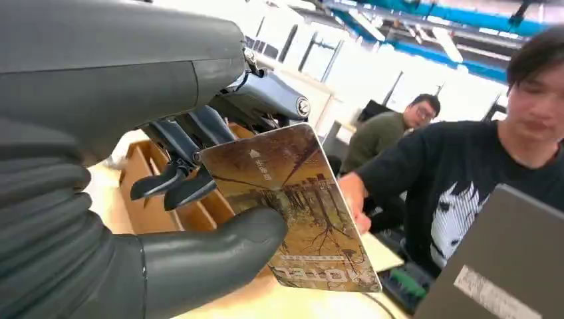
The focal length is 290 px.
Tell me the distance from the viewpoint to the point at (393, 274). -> About 0.477 meters.
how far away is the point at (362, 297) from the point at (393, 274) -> About 0.080 meters.
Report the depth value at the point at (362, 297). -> About 0.431 meters.
